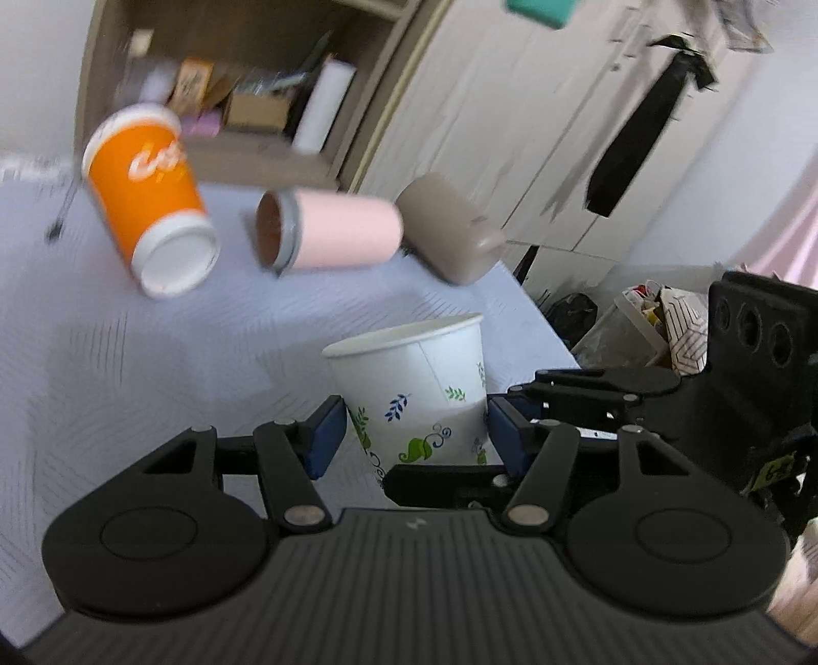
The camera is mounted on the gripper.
- Suppose the orange paper cup and a cup placed at the exact middle of the image trade positions. Which way does the orange paper cup travel, left or right?
- Right.
- Compared with the orange paper cup, does the pink tumbler near (332, 233) need the focus ring turned more toward infinity?
- Yes.
- In the camera image, is it false that the beige tumbler near (452, 229) isn't on the orange paper cup's right?
- Yes.
- Would a stick that only spans the distance from the camera to the pink tumbler near (332, 233) be long enough to touch the orange paper cup from the camera?
- Yes.
